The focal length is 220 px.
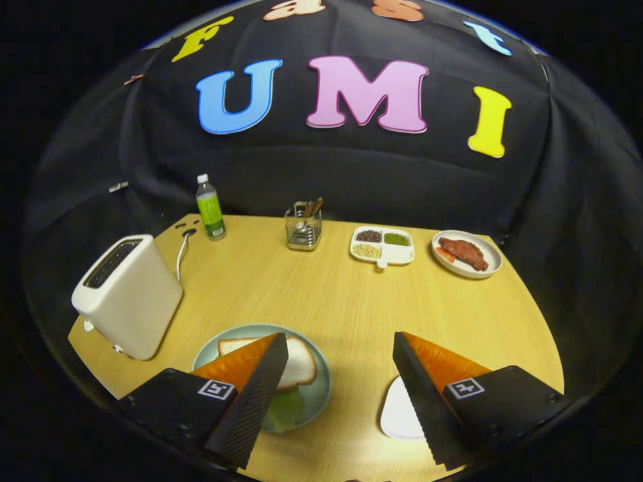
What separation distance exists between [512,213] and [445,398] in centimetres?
92.9

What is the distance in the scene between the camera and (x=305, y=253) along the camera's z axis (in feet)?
1.77

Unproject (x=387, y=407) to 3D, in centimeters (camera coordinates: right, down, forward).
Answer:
(7.7, 24.8, 19.5)

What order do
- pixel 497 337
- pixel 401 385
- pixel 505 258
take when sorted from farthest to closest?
pixel 505 258
pixel 497 337
pixel 401 385

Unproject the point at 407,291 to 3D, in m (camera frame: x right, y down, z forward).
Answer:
(0.170, 0.115, 0.403)

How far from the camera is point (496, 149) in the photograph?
0.50 metres

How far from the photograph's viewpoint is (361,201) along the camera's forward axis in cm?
70.0

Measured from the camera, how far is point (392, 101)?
19.39 inches

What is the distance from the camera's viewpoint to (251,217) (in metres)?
0.76

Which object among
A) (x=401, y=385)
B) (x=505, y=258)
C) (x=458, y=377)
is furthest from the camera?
(x=505, y=258)

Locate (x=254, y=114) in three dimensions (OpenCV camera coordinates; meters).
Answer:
(-0.228, -0.468, 0.574)

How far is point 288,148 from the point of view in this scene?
2.083ft

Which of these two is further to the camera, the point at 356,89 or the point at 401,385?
the point at 356,89

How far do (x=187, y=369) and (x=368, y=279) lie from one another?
1.326 feet

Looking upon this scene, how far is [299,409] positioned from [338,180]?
26.32 inches

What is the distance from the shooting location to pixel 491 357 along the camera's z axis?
0.23 metres

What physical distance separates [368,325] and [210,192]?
554mm

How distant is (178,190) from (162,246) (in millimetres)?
346

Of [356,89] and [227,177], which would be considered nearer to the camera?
[356,89]

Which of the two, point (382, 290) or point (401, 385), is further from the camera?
point (382, 290)

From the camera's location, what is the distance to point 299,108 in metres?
0.55

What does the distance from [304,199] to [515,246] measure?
90.2 cm

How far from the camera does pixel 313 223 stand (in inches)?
20.96
